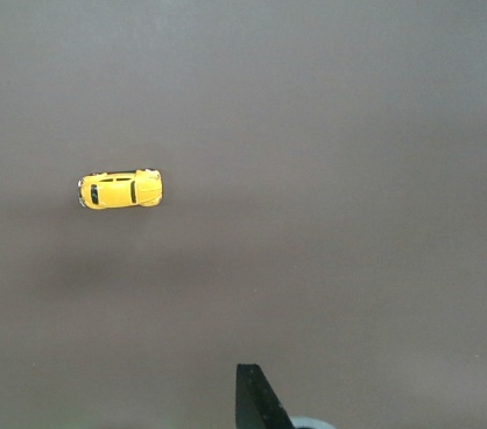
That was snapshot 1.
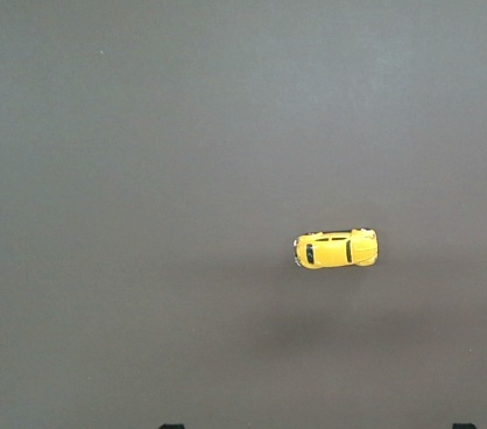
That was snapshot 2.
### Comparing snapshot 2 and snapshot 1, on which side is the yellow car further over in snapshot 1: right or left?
Left.

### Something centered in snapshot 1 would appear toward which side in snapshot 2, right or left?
Right.

